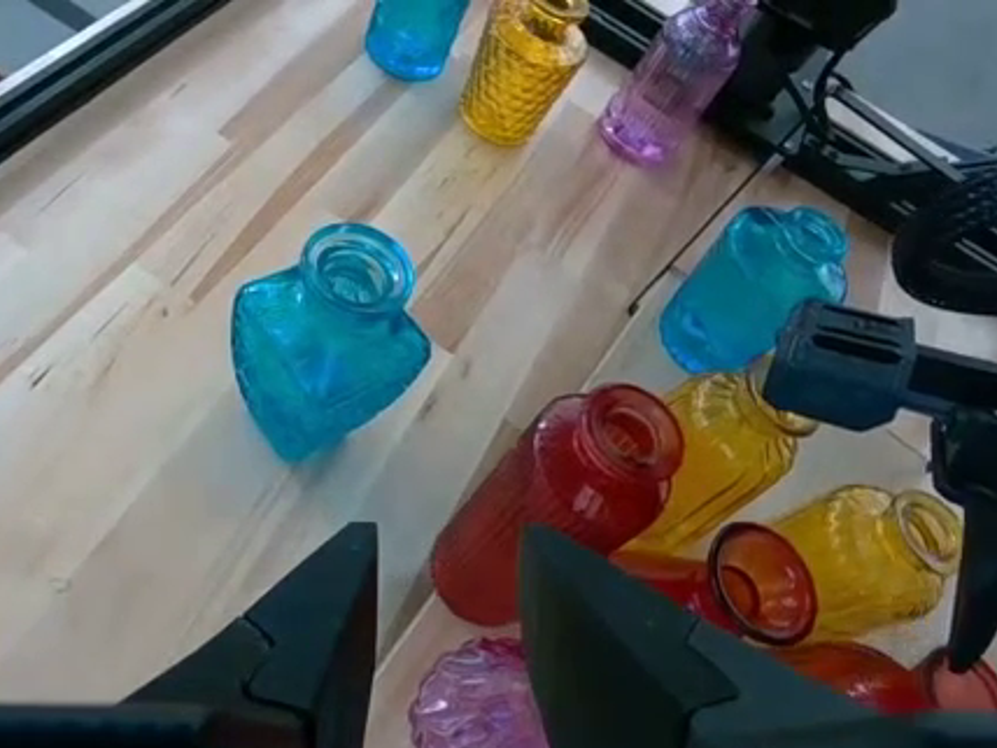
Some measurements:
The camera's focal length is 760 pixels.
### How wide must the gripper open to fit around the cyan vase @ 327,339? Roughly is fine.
about 8 cm

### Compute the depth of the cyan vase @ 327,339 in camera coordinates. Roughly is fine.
about 31 cm

